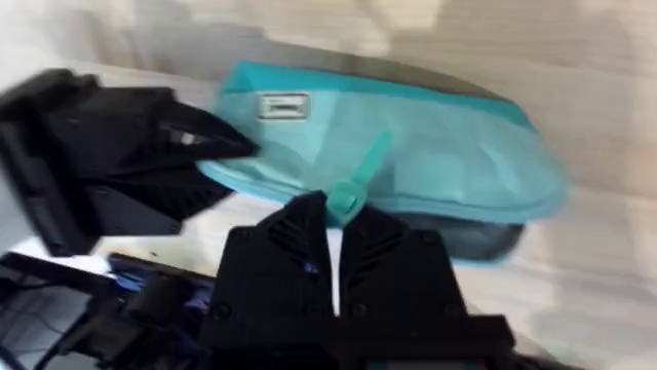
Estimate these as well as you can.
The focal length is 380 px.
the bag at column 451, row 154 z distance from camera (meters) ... 0.219
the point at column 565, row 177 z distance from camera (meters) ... 0.222
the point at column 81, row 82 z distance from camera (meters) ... 0.238
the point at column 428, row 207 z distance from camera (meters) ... 0.212
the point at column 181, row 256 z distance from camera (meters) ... 0.498
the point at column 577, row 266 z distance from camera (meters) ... 0.334
